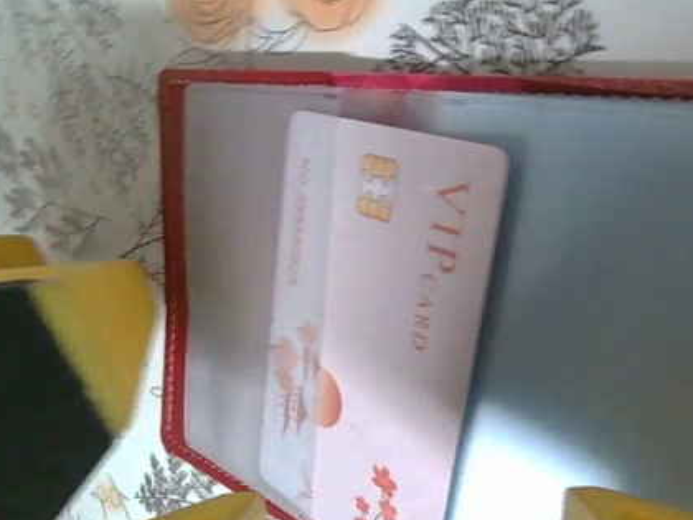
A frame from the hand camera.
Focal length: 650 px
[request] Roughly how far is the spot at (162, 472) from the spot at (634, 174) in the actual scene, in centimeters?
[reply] 16.9 cm
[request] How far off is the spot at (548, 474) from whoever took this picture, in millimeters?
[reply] 102 mm
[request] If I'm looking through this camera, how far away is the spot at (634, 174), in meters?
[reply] 0.088 m
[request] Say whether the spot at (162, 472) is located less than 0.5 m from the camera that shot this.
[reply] yep
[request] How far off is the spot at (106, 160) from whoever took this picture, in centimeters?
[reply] 20.5 cm
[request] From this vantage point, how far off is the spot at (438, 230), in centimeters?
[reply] 10.9 cm
